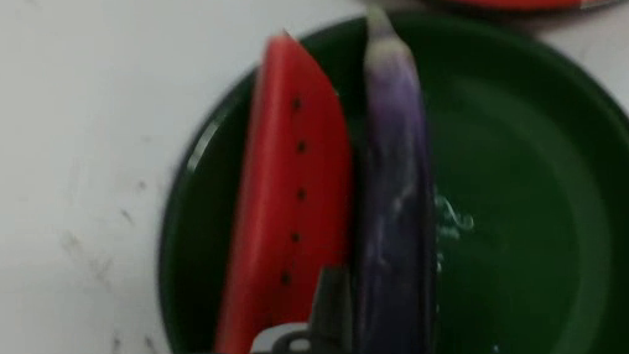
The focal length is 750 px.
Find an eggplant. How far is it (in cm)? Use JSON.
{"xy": [395, 263], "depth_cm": 29.6}
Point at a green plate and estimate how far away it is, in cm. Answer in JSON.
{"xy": [557, 246], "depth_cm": 33.7}
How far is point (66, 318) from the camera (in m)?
0.351
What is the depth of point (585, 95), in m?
0.332
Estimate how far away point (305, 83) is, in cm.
30.0
